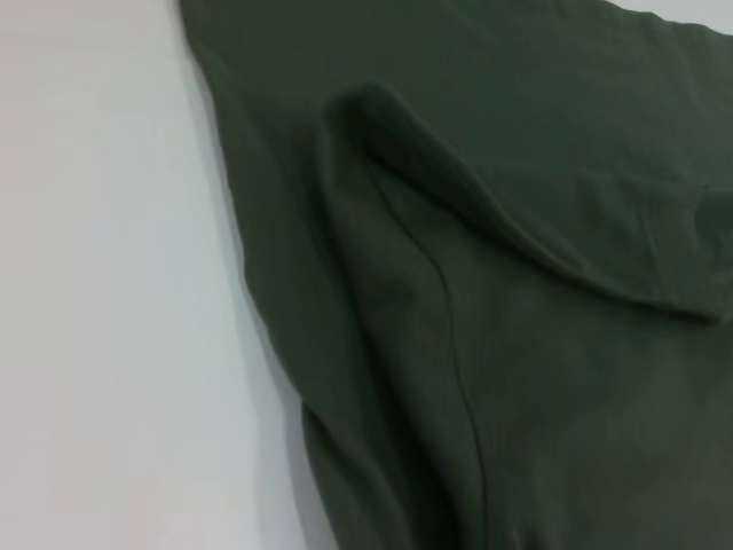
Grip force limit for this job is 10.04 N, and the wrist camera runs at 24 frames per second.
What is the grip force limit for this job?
10.04 N
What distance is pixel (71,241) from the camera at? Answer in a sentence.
Pixel (71,241) has a depth from the camera of 9.1 inches.
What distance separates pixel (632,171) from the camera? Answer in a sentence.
The distance between the camera and pixel (632,171) comes out to 14.9 inches.
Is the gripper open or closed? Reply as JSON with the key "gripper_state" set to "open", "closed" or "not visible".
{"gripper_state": "not visible"}
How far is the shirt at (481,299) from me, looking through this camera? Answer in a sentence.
In camera coordinates, the shirt at (481,299) has a depth of 11.1 inches.
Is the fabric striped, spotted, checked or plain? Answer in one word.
Plain
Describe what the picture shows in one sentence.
A dark green piece of clothing or cloth with folds and a seam lies on a smooth white surface.
